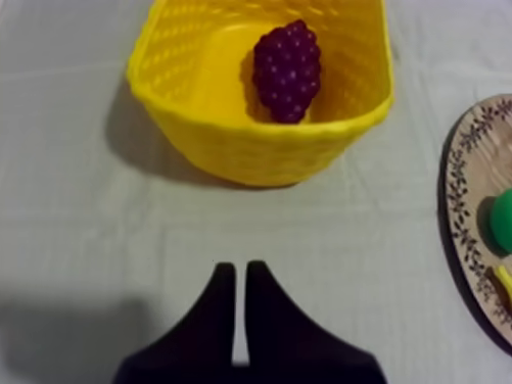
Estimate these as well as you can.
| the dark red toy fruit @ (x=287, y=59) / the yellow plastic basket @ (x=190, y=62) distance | 4.0 in |
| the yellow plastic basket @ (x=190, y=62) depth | 15.2 in |
